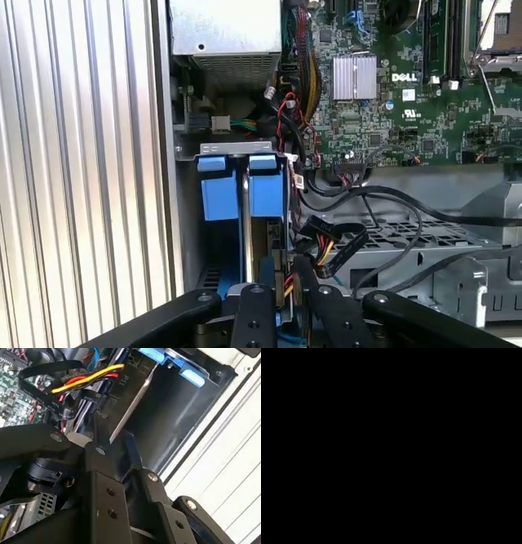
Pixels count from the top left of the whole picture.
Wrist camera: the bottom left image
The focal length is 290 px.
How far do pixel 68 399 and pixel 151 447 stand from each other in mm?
92

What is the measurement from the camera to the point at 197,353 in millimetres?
188

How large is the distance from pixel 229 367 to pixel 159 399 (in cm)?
10.3

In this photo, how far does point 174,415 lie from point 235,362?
0.247 feet

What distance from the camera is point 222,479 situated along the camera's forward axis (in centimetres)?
42.9

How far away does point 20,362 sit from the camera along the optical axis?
29.8 centimetres

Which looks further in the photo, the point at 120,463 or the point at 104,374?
the point at 104,374

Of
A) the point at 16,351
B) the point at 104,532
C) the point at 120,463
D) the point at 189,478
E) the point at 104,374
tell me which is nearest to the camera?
the point at 104,532

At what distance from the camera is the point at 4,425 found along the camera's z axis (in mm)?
329

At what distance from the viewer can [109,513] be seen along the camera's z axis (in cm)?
8.2

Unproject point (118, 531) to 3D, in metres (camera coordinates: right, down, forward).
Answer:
(-0.003, 0.023, 0.076)

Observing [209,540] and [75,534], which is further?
[209,540]

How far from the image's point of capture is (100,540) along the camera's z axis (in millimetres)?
69

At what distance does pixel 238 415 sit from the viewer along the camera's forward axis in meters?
0.387

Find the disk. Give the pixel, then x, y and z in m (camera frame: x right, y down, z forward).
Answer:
[138, 399], at (0.005, -0.033, 0.202)

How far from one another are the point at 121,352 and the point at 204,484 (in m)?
0.296

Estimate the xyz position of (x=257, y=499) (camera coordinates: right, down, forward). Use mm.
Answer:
(191, 82, 455)

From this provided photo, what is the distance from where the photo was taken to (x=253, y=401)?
1.247 ft
